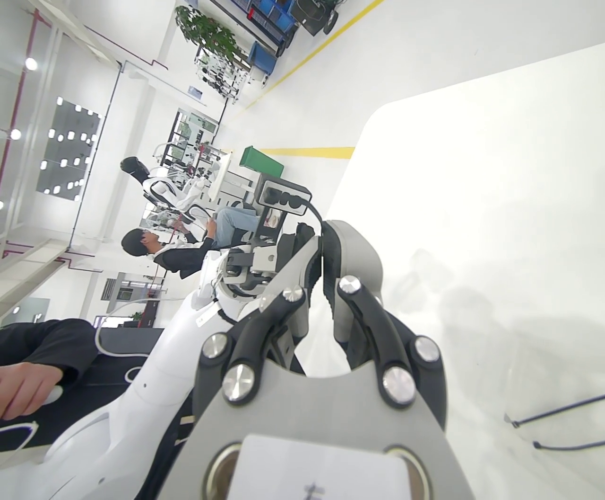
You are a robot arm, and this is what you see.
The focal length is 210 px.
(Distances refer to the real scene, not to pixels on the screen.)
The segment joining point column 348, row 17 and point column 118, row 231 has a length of 6.37 m.
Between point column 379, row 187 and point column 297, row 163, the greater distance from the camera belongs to point column 297, row 163.
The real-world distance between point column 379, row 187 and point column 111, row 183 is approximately 7.06 m.
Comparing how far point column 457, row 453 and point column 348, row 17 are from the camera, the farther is point column 348, row 17.
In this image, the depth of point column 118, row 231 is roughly 5.13 m.
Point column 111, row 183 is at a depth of 5.09 m.
